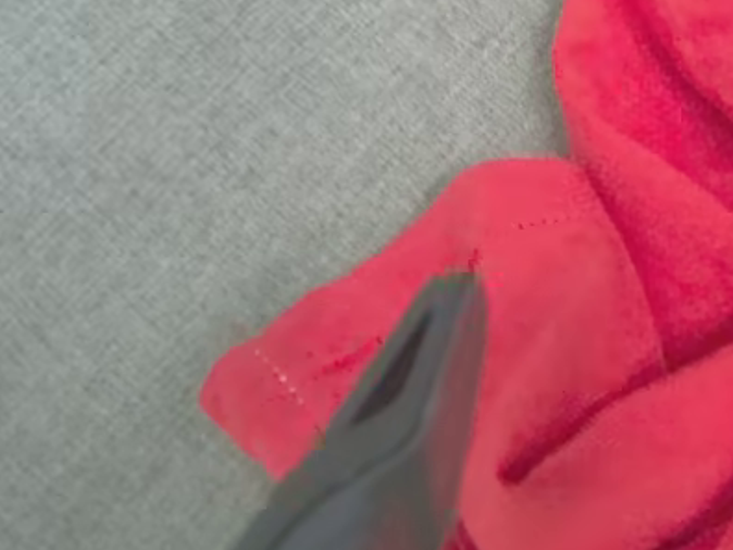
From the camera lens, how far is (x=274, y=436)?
222 mm

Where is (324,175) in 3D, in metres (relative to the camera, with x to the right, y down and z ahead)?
(-0.010, -0.024, 0.234)

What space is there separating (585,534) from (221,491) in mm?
82

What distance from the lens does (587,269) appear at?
20.5 centimetres

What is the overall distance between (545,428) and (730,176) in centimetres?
7.3

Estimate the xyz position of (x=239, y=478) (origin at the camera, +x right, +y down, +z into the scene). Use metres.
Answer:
(-0.026, 0.045, 0.231)

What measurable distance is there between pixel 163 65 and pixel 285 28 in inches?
1.20

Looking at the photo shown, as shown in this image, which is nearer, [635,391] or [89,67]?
[635,391]

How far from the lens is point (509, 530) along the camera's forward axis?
0.676 ft

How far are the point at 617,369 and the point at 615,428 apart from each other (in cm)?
1.5

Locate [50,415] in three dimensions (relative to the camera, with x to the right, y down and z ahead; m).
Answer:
(-0.067, 0.030, 0.242)

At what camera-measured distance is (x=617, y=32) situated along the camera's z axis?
21.5 centimetres

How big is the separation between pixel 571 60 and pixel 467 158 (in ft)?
0.115

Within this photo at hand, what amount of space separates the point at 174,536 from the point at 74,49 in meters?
0.120

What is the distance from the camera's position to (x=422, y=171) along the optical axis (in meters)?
0.229

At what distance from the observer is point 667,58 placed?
212mm

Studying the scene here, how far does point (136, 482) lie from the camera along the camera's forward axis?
0.236 metres

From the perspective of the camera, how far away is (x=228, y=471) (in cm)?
23.2

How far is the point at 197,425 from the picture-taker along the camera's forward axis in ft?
0.769
